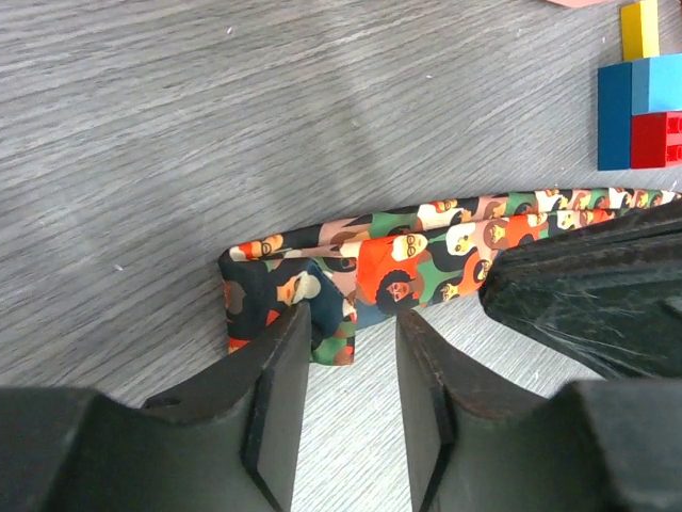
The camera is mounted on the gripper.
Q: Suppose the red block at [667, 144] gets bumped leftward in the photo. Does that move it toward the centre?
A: Yes
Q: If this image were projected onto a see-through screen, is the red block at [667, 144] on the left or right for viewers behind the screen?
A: Left
